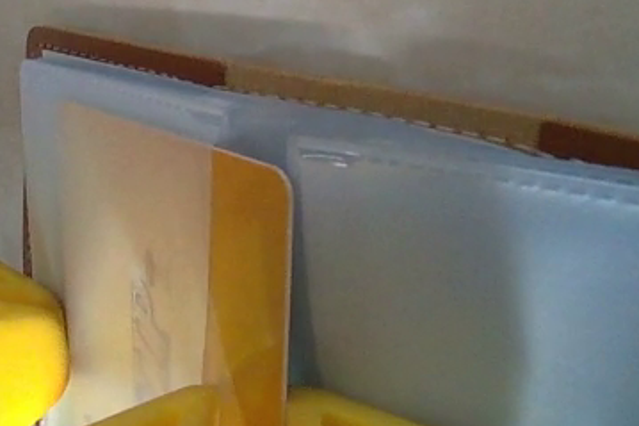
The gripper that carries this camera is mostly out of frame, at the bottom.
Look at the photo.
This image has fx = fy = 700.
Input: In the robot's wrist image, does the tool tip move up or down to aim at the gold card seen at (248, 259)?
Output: up
